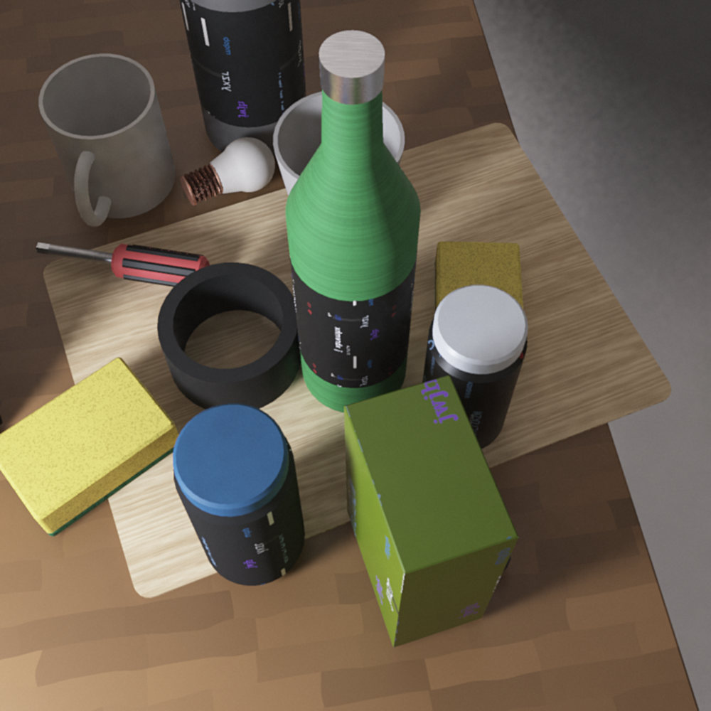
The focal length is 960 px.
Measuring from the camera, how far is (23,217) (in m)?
0.77

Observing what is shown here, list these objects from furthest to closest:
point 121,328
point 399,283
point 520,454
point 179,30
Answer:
1. point 179,30
2. point 121,328
3. point 520,454
4. point 399,283

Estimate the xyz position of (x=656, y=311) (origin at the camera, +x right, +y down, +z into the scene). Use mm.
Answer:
(468, -68, 1490)

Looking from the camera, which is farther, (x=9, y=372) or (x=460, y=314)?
(x=9, y=372)

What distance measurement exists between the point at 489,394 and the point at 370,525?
11.2 cm

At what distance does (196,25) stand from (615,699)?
1.751 feet

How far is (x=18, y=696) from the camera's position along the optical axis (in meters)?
0.59

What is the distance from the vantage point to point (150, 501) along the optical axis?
2.135ft

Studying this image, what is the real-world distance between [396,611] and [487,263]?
0.941 ft

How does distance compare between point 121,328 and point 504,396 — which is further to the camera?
point 121,328

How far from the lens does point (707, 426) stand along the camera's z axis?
1395 millimetres

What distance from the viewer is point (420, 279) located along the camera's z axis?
0.74 m

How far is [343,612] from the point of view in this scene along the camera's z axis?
0.62 meters

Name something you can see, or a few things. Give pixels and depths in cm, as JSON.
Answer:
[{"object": "sponge", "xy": [85, 446], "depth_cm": 63.2}, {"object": "jar", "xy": [478, 353], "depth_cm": 55.7}]

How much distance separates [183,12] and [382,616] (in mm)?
447

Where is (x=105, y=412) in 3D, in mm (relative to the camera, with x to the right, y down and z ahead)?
(-168, 38, 644)

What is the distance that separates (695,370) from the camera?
144.0 cm

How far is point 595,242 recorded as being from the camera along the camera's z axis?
5.100ft
